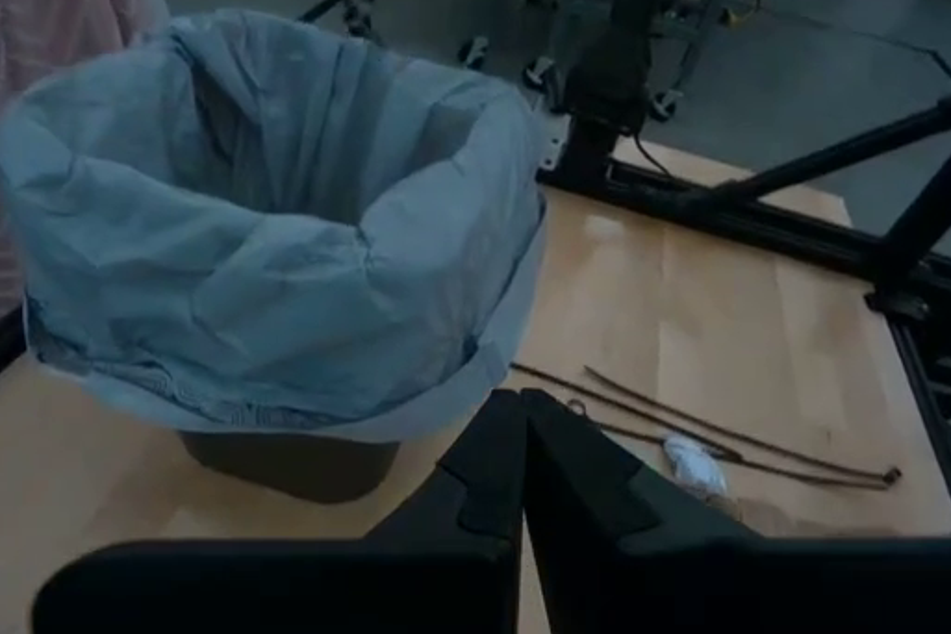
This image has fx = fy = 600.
- estimated width of the grey bag: 220 mm
- the grey bag camera depth: 202 mm
